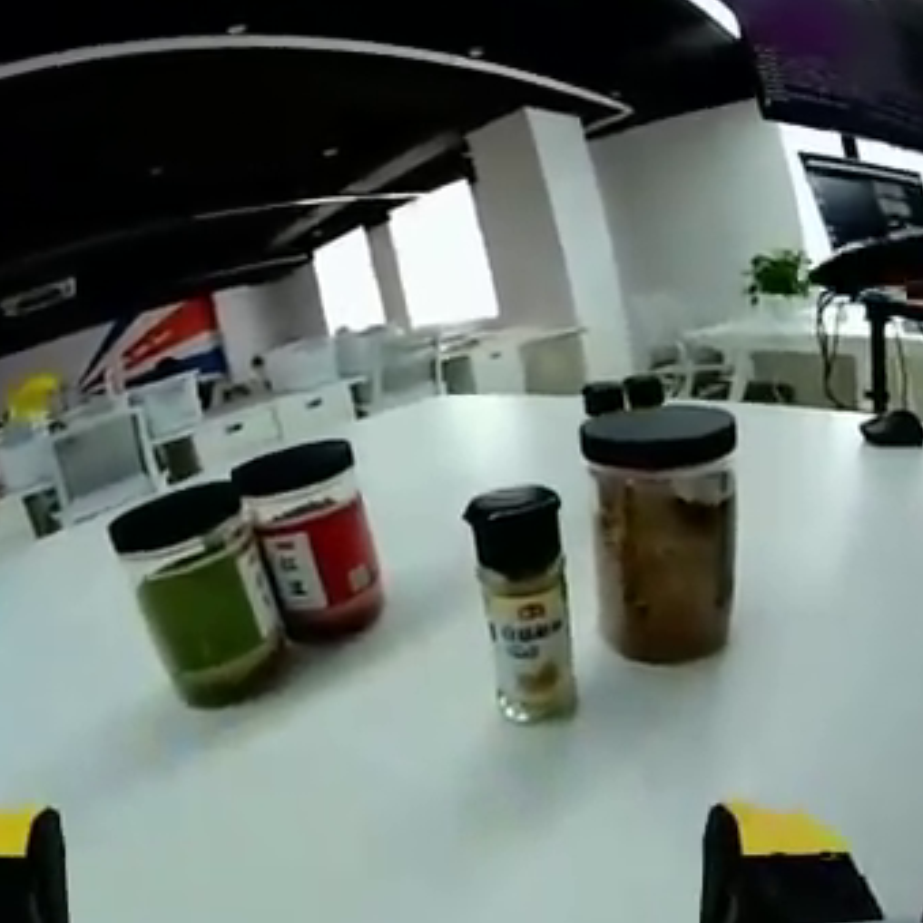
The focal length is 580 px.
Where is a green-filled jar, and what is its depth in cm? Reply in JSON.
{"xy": [205, 592], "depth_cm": 31.5}
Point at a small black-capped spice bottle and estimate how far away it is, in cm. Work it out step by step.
Pixel: (526, 603)
Edges: (483, 608), (567, 600)
Apparent size = √((567 − 483)² + (608 − 600)²) = 84 px
Real size ≈ 3.8 cm
Distance = focal length × real size / apparent size = 580 × 3.8 / 84 = 26.2 cm
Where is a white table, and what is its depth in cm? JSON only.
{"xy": [390, 777], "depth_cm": 25.4}
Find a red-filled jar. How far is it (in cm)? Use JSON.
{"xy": [314, 540], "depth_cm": 36.1}
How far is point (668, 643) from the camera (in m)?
0.274
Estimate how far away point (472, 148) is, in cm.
394.3
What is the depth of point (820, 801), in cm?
16.3
